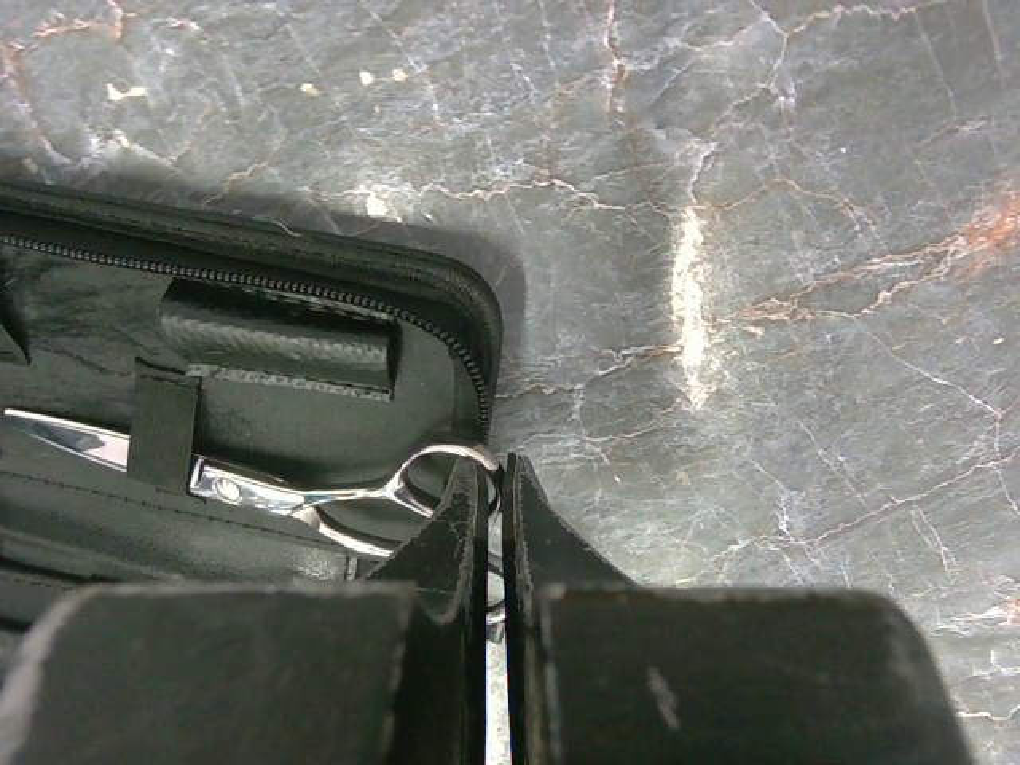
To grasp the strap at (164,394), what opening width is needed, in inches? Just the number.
0.7
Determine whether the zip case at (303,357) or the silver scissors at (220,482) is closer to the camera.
zip case
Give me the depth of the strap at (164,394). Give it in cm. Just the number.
16.5
